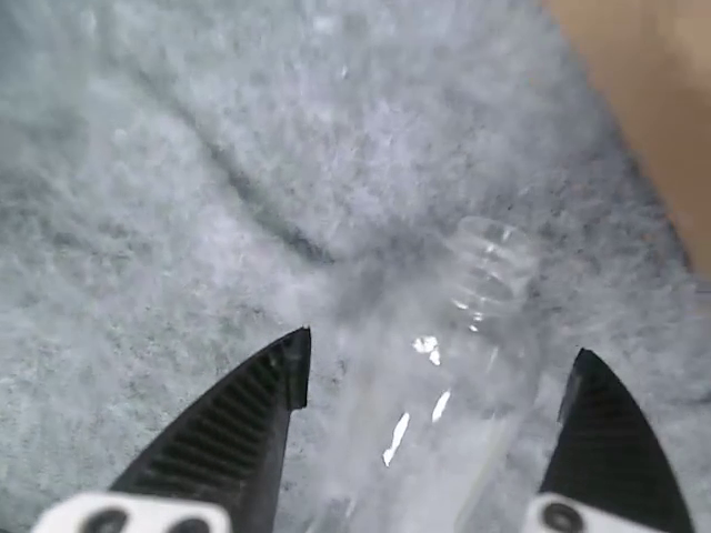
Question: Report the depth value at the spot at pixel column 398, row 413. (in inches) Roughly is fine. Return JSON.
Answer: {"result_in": 6}

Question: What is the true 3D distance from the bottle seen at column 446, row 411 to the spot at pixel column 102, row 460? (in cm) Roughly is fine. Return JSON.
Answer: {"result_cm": 12}

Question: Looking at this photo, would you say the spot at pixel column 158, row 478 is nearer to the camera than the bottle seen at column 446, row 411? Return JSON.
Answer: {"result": true}

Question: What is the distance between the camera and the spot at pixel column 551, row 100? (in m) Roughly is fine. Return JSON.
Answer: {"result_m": 0.12}

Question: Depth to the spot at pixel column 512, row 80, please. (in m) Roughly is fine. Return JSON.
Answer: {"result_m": 0.12}

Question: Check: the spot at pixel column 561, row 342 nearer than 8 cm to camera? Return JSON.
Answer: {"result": false}

